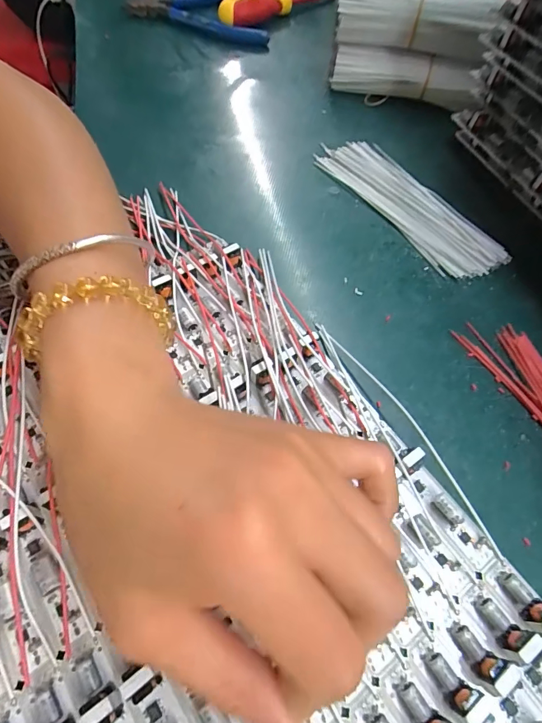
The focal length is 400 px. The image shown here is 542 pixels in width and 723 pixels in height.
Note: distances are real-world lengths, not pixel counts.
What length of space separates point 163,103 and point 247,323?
225 mm

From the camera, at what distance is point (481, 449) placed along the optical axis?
0.198 meters

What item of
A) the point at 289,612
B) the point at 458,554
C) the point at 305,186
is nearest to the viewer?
the point at 289,612

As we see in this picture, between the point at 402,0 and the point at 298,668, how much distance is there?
16.03 inches

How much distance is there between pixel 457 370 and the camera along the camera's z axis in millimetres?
219

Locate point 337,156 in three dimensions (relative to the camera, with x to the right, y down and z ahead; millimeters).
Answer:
(49, -153, 295)

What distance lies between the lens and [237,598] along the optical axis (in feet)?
0.290

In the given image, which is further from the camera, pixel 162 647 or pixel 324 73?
pixel 324 73

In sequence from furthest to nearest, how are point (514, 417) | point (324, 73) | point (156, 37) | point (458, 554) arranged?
point (156, 37) > point (324, 73) > point (514, 417) > point (458, 554)

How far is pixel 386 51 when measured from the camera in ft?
1.037

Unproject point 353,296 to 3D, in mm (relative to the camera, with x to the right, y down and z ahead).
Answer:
(50, -40, 240)

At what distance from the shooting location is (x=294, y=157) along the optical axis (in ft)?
1.002

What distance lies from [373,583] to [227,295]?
0.161 m

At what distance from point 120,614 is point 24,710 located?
0.082 meters

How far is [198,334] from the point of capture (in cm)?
21.8

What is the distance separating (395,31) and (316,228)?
18.0 cm

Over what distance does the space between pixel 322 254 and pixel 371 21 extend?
202 mm

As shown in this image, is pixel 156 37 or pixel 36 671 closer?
pixel 36 671

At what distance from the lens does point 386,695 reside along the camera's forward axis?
0.485ft

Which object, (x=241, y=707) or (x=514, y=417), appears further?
(x=514, y=417)

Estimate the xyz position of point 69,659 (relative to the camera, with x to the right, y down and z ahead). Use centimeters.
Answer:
(-7.5, 11.1, 14.7)

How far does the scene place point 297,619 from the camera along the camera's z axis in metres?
0.091

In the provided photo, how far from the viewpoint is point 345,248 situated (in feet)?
0.844
